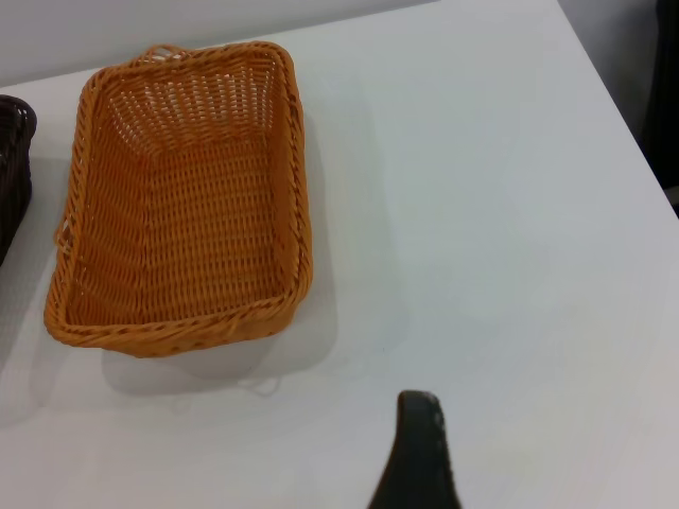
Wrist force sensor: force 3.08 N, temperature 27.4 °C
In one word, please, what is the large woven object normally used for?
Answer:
Storage
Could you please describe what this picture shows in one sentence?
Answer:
An empty orange-brown wicker basket sits on a white tabletop, with part of a dark object at the left edge and a blurry dark gripper finger at the bottom.
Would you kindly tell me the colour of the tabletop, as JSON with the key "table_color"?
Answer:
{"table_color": "white"}
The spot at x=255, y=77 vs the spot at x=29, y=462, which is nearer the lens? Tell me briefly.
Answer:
The spot at x=29, y=462 is the nearer one.
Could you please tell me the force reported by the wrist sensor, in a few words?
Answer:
3.08 N
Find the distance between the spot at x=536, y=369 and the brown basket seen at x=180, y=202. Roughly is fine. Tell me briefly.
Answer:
Just about 349mm.
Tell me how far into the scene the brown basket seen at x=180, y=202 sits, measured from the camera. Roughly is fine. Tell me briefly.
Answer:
The camera is 611mm from the brown basket seen at x=180, y=202.
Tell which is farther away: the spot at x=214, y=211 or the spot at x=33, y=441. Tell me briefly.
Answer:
My answer is the spot at x=214, y=211.
